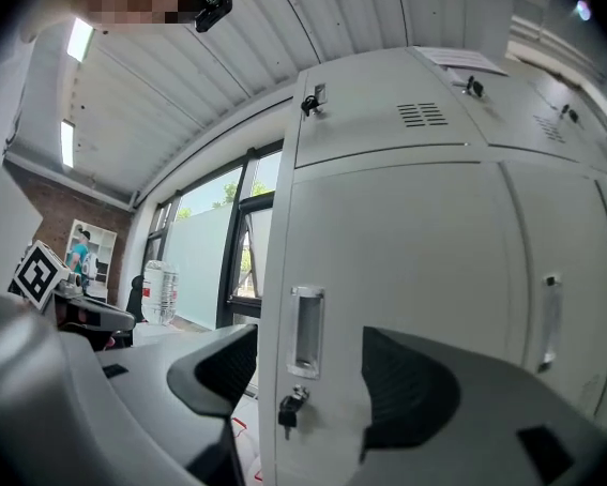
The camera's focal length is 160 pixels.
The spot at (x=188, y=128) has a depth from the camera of 57.9 in.
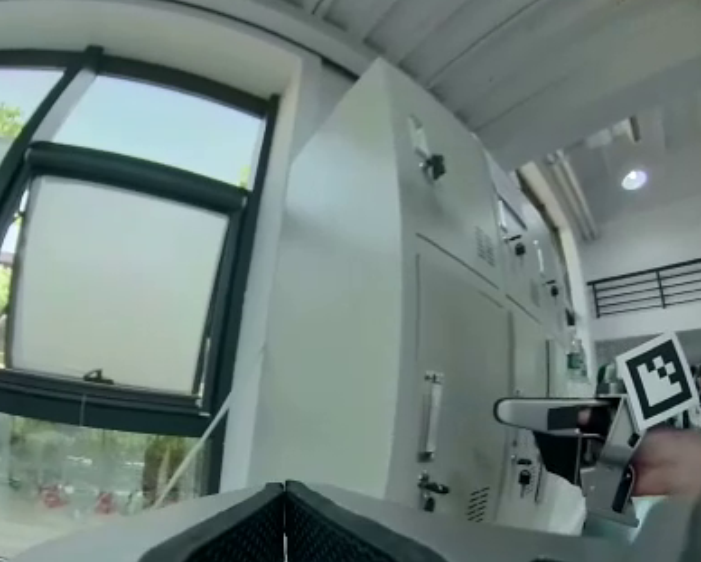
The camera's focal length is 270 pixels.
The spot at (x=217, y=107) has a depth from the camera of 46.4 in.
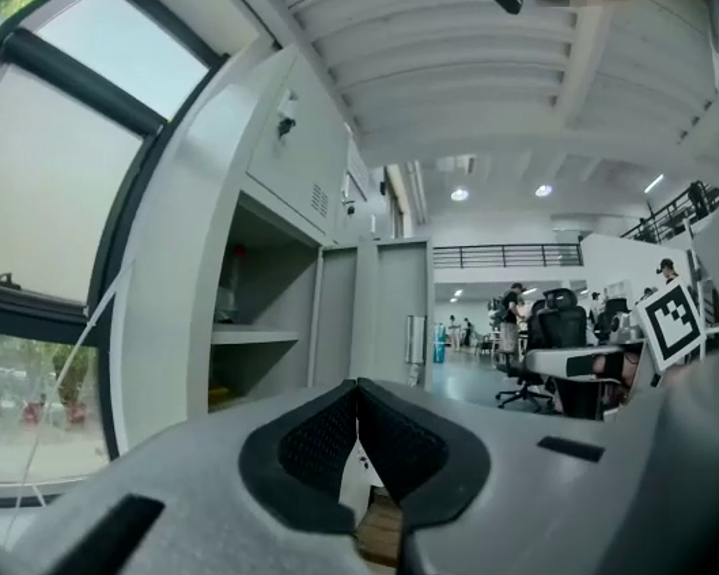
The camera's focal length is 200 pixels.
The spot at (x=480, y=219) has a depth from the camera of 215.4 in.
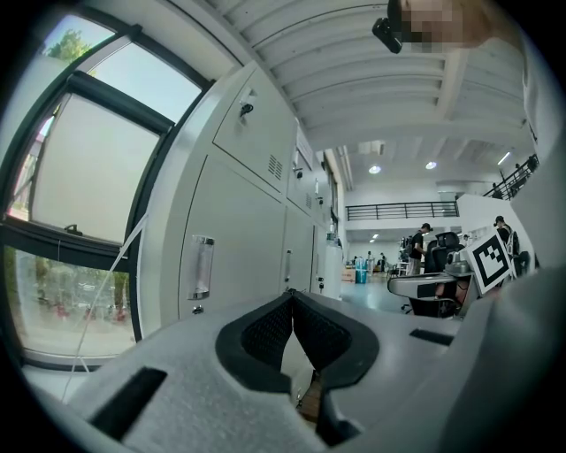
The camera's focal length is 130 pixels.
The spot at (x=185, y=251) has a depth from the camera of 7.0 in.
